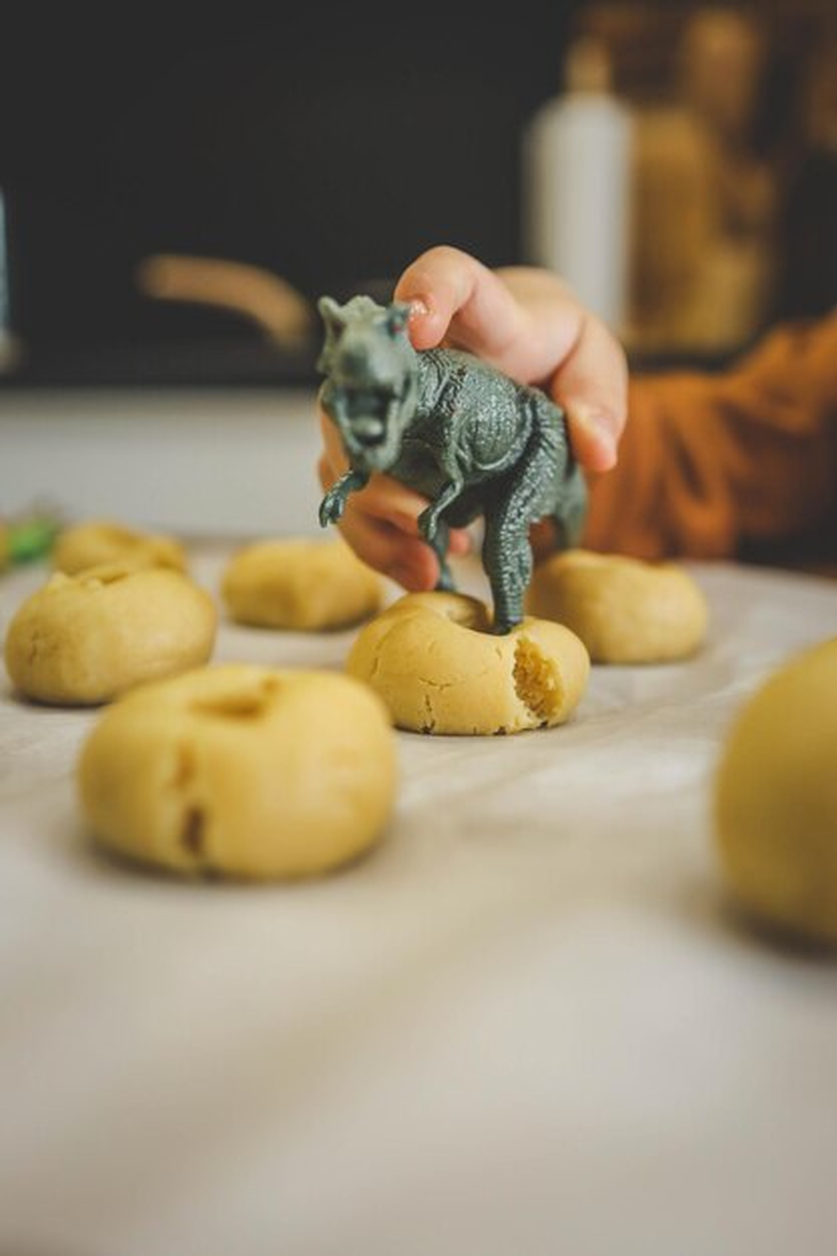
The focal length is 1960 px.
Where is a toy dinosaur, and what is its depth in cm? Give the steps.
Location: (446, 442)
Endpoints: (322, 301), (563, 542)
Size in pixels = √((563 - 322)² + (542 - 301)²) = 341 px
Real size ≈ 7.2 cm
Distance = focal length × real size / size in pixels = 1960 × 7.2 / 341 = 41.4 cm
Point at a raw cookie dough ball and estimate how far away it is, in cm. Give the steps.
Location: (239, 773)
Endpoints: (79, 781), (392, 765)
Size in pixels = √((392 - 79)² + (781 - 765)²) = 313 px
Real size ≈ 5.6 cm
Distance = focal length × real size / size in pixels = 1960 × 5.6 / 313 = 35.1 cm
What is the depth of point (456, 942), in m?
0.33
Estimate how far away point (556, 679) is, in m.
0.42
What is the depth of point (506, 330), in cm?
47.0
